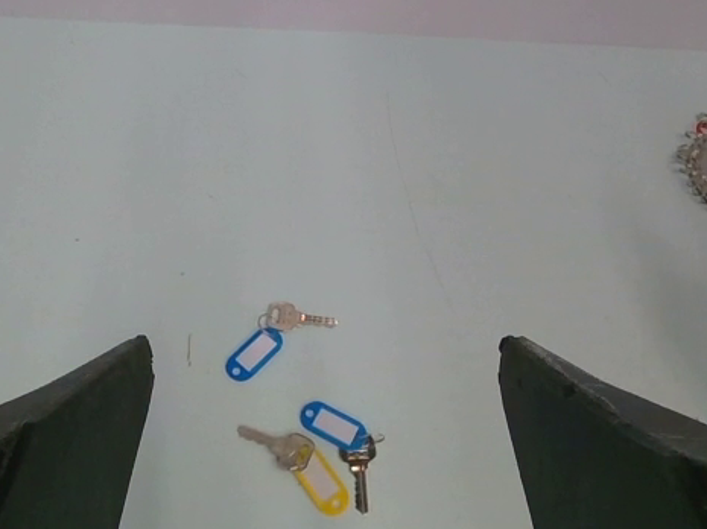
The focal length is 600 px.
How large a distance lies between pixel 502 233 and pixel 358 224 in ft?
0.420

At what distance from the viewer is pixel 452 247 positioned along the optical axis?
513 mm

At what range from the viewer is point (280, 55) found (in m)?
0.625

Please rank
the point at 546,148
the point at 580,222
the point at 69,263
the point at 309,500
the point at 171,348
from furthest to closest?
1. the point at 546,148
2. the point at 580,222
3. the point at 69,263
4. the point at 171,348
5. the point at 309,500

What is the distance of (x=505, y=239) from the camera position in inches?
20.66

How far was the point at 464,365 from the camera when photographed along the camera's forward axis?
450 mm

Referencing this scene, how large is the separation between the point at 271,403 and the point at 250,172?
8.58 inches

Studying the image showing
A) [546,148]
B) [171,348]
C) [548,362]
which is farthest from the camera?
[546,148]

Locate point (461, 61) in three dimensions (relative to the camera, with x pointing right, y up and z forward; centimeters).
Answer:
(11.7, 22.0, 65.7)

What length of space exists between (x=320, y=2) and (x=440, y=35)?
5.52 inches

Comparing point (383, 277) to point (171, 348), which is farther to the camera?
point (383, 277)

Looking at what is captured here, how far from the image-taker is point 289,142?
1.829 feet

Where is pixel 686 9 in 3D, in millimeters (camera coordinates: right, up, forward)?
(364, 278, 667)

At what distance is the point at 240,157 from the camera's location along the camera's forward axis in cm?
53.9

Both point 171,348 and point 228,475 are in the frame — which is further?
point 171,348

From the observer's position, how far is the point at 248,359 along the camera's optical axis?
0.426 m

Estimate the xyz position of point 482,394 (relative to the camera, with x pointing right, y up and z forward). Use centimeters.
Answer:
(9.5, -9.6, 43.8)

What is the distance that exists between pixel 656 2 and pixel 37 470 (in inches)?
29.52

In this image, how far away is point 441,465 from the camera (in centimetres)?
40.4

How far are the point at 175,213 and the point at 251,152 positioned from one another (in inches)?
3.76

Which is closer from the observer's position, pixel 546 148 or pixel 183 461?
pixel 183 461

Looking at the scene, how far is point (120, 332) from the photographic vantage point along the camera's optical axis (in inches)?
16.82

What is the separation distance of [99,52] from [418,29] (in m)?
0.337
